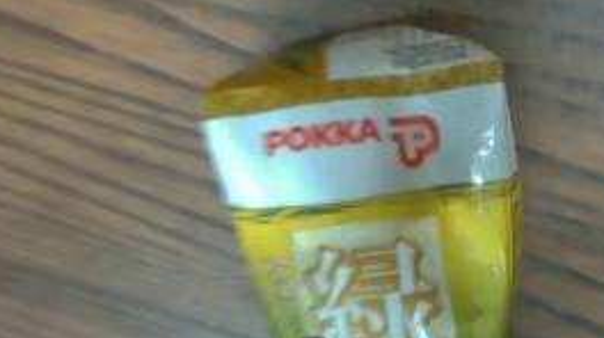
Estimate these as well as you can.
Input: What's the distance from my viewpoint to the carton at pixel (376, 215) (millimeters)? Answer in JSON.
Output: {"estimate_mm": 132}
Input: I'm trying to figure out if the spot at pixel (321, 282) or the spot at pixel (584, 133) is closer to the camera. Which? Answer in JSON.
Output: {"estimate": "spot at pixel (321, 282)"}
Input: How far off is the spot at pixel (289, 282) from whoever took this picture (millimeters)? Answer in JSON.
Output: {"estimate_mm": 136}
Input: How much distance separates the camera from the spot at pixel (275, 284) (millimeters)? Answer in JSON.
Output: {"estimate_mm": 138}
Input: Which one's nearer, the spot at pixel (374, 275) or the spot at pixel (56, 99)? Answer in JSON.
Output: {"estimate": "spot at pixel (374, 275)"}
Input: How far away from the viewer does the spot at pixel (200, 17) sit (millimeters)? Answer in JSON.
Output: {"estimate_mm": 168}
Input: how far is it the carton at pixel (376, 215) to the spot at pixel (56, 99)
I need it in millimeters. Answer in JSON.
Output: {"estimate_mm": 90}
